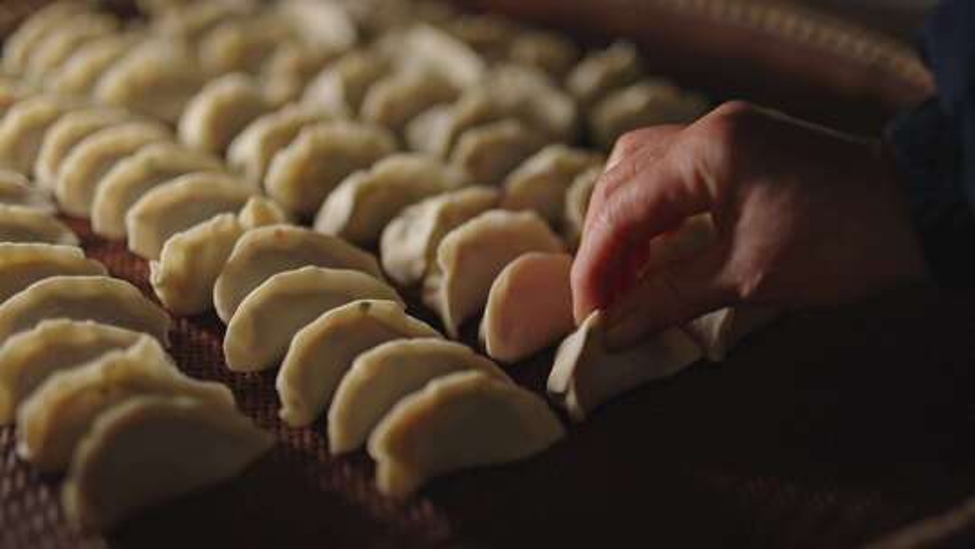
depth reading for the dumpling located at (x=96, y=396) = 55.8cm.
